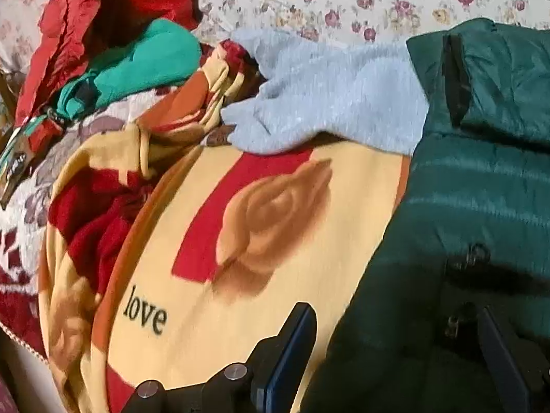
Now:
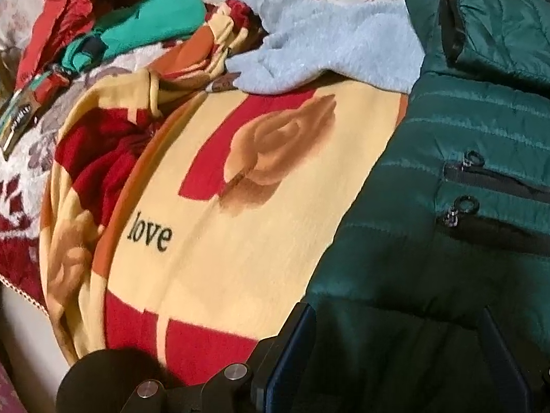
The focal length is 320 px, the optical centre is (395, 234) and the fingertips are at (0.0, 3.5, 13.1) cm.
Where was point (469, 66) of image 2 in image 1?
[476, 127]
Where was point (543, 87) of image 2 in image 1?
out of view
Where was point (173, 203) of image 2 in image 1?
[167, 282]
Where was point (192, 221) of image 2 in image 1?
[186, 306]
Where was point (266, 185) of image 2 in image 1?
[259, 273]
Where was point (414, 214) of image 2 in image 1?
[412, 326]
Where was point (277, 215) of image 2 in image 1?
[272, 308]
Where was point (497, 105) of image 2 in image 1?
[505, 175]
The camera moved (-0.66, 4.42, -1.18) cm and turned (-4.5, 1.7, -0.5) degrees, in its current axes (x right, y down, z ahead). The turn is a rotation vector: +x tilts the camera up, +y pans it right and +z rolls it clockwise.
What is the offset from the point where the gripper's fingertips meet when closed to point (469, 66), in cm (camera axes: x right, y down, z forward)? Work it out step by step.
Same point in image 1: (476, 127)
Lens distortion: too large to triangulate
Depth by eye ≈ 25.1 cm
Right of the camera ≈ 6.6 cm
Down from the camera ≈ -15.0 cm
From the fingertips = (right, down, depth) - fingertips = (6.6, -15.0, 25.1) - (0.0, 3.5, 13.1) = (6.6, -18.5, 12.0) cm
Between the fingers? no
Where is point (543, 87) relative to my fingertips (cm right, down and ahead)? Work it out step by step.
Same point in image 1: out of view, so can't triangulate
Depth by eye ≈ 24.6 cm
Right of the camera ≈ 13.4 cm
Down from the camera ≈ -13.3 cm
From the fingertips = (right, down, depth) - fingertips = (13.4, -13.3, 24.6) - (0.0, 3.5, 13.1) = (13.4, -16.8, 11.5) cm
Between the fingers? no
